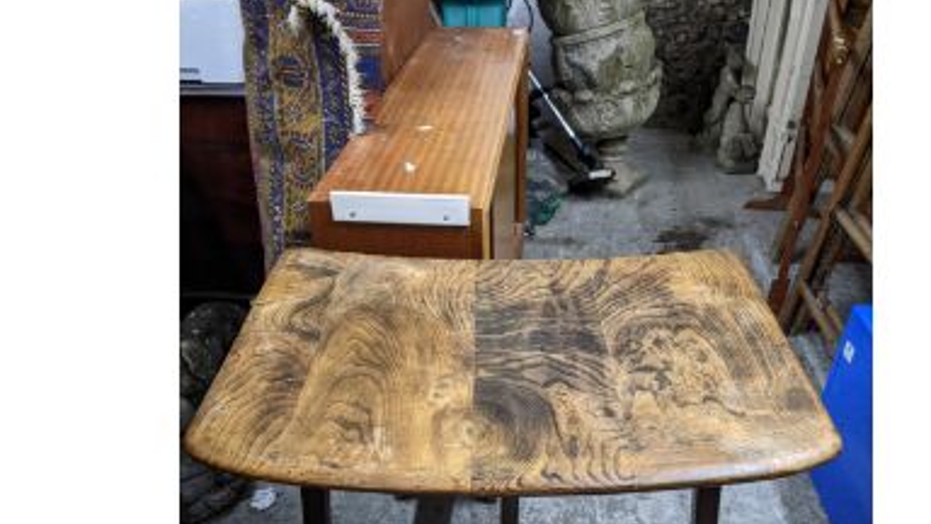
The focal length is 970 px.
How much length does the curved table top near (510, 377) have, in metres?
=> 0.72m
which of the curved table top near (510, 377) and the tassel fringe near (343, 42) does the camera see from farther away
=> The tassel fringe
